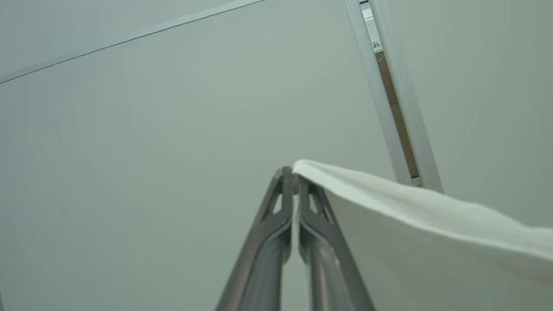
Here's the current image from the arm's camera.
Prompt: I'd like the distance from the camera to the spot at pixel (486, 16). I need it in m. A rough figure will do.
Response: 0.62m.

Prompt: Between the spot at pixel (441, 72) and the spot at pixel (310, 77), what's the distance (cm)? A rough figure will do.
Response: 28cm.

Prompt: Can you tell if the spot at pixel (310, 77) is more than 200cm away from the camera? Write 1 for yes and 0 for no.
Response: 0

